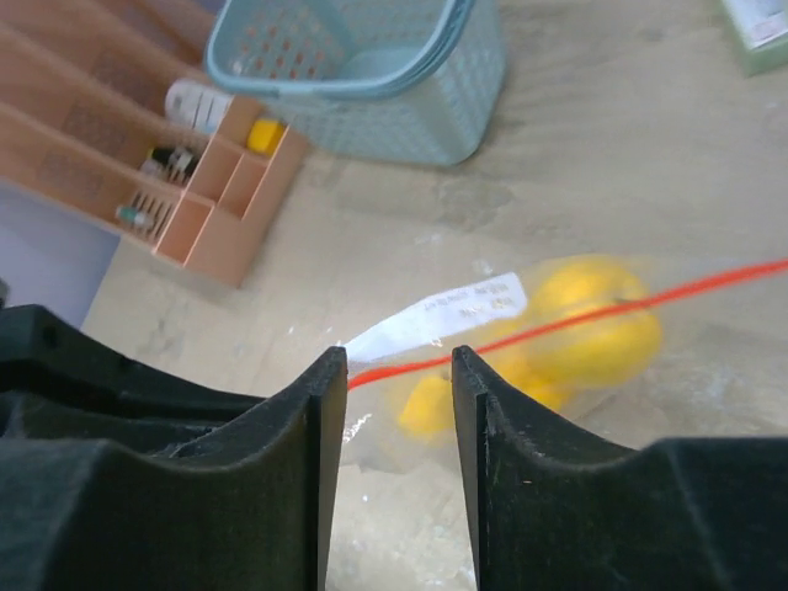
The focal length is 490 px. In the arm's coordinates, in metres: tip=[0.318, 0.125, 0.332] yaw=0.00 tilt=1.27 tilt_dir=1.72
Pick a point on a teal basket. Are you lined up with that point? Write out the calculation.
Teal basket: at (395, 80)
Where the gripper would land if lowered straight down: (562, 431)
Offset right in the image: about -0.071 m
Offset up in the image: about 0.259 m
Image right, in the arm's axes = (cos(yaw), sin(yaw)) = (cos(0.00), sin(0.00)) = (1.000, 0.000)
Image up, in the arm's axes = (-sin(yaw), cos(yaw)) = (0.000, 1.000)
Move = offset right * image right + offset up * image up = -0.071 * (1.000, 0.000) + 0.259 * (0.000, 1.000) = (-0.071, 0.259) m
Target = tip + move = (0.318, 0.125) + (-0.071, 0.259) = (0.247, 0.384) m
Length of the move = sqrt((-0.071)^2 + 0.259^2) = 0.269 m
Lined up (within 0.02 m)? 0.269 >= 0.02, so no
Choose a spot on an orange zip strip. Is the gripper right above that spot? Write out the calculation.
Orange zip strip: at (731, 277)
Where the gripper would land if lowered straight down: (562, 431)
Offset right in the image: about 0.149 m
Offset up in the image: about 0.116 m
Image right, in the arm's axes = (cos(yaw), sin(yaw)) = (cos(0.00), sin(0.00)) = (1.000, 0.000)
Image up, in the arm's axes = (-sin(yaw), cos(yaw)) = (0.000, 1.000)
Move = offset right * image right + offset up * image up = 0.149 * (1.000, 0.000) + 0.116 * (0.000, 1.000) = (0.149, 0.116) m
Target = tip + move = (0.318, 0.125) + (0.149, 0.116) = (0.467, 0.241) m
Length of the move = sqrt(0.149^2 + 0.116^2) = 0.189 m
Lined up (within 0.02 m)? 0.189 >= 0.02, so no
